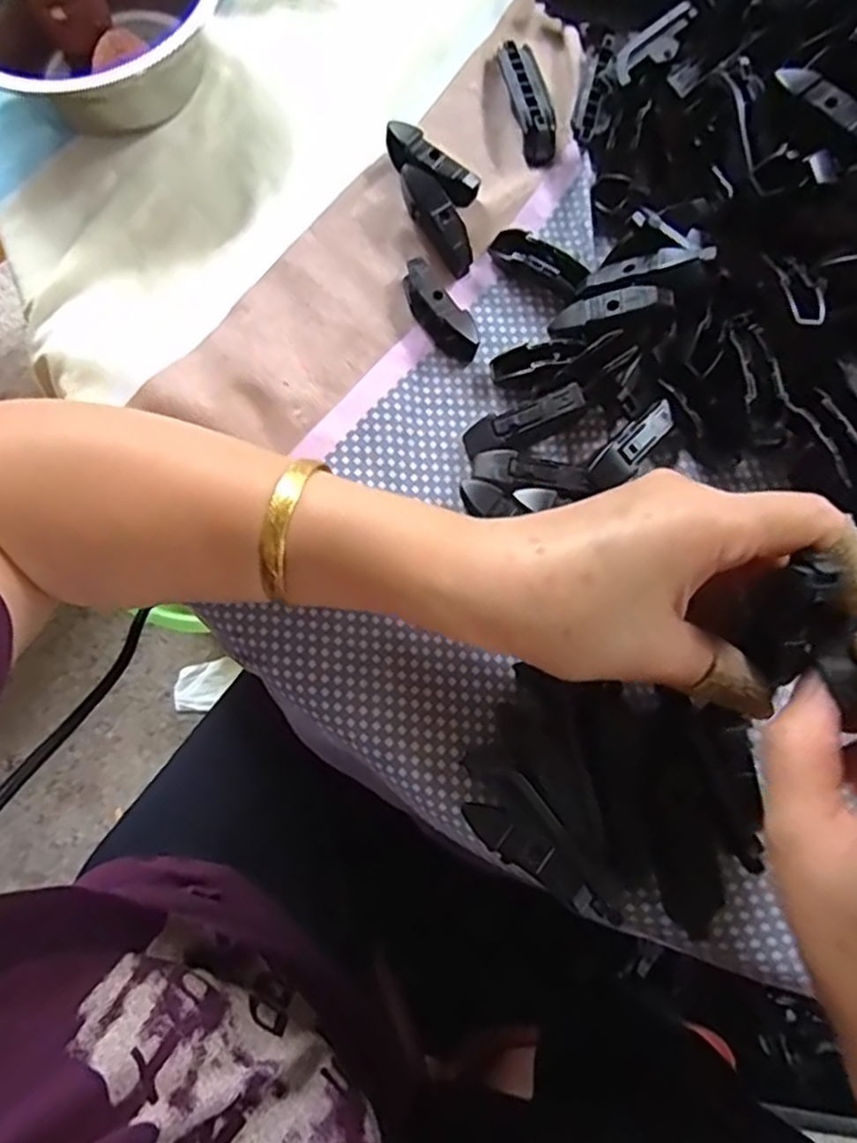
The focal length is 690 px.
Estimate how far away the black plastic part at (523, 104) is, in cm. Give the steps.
Endpoints: (513, 41), (548, 166)
Real size ≈ 6.5 cm
Size in the image = √((548 − 513)² + (166 − 41)²) = 130 px
Distance from the camera = focal length × real size / size in the image = 690 × 6.5 / 130 = 34.5 cm
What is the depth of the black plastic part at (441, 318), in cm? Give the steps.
Endpoints: (406, 273), (474, 357)
Real size ≈ 4.9 cm
Size in the image = √((474 − 406)² + (357 − 273)²) = 108 px
Distance from the camera = focal length × real size / size in the image = 690 × 4.9 / 108 = 31.3 cm
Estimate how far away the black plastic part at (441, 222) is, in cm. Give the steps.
Endpoints: (402, 167), (469, 268)
Real size ≈ 5.6 cm
Size in the image = √((469 − 402)² + (268 − 167)²) = 121 px
Distance from the camera = focal length × real size / size in the image = 690 × 5.6 / 121 = 31.9 cm
